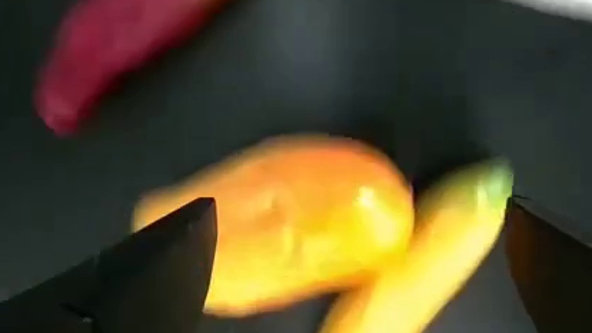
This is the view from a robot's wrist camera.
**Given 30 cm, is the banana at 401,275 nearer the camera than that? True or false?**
true

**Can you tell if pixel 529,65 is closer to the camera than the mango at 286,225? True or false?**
false

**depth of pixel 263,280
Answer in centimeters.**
15.6

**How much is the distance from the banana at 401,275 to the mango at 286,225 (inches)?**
1.7

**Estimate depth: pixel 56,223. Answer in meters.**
0.236

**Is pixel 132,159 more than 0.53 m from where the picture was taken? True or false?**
false

